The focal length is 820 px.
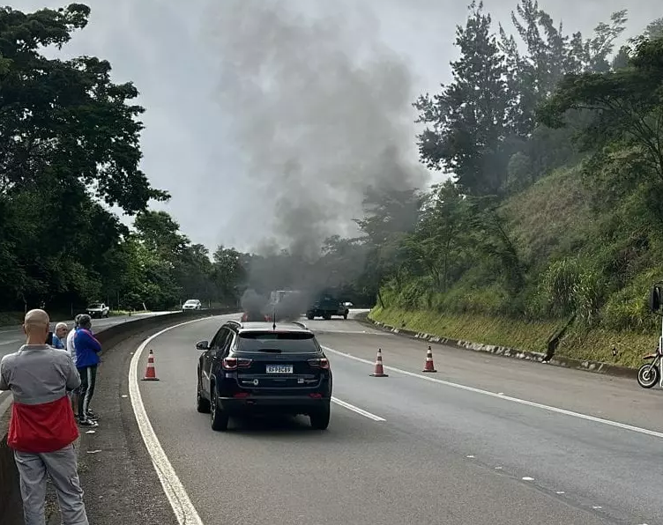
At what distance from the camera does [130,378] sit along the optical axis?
1942cm

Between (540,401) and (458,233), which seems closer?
(540,401)

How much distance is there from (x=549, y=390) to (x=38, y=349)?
13949mm

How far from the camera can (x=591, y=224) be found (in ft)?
113

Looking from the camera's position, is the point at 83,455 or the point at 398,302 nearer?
the point at 83,455

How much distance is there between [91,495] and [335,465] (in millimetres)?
2744

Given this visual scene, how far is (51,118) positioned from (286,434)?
35.3 metres

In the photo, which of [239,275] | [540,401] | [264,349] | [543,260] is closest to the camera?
[264,349]

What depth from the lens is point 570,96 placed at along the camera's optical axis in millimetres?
25885

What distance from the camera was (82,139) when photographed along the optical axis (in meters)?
43.7

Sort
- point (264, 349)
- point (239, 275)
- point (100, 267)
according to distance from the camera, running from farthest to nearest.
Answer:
point (100, 267) > point (239, 275) > point (264, 349)

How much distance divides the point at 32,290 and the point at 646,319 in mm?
49464

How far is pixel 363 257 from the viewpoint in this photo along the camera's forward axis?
4598cm

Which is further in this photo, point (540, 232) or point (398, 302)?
point (398, 302)

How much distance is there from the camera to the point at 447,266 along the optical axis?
4440cm

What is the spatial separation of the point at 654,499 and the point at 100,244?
42995 millimetres

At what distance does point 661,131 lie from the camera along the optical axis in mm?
28300

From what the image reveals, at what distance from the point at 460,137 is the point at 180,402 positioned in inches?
2022

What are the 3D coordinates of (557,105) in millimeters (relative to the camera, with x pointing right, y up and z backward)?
(7261, 5051, -26186)

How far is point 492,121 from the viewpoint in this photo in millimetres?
68150

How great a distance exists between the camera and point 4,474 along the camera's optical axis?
6.02m

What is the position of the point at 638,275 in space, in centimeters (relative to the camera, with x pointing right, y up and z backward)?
(999, -42, -2637)

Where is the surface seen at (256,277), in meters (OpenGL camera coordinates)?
(-3.66, -0.75, -39.84)
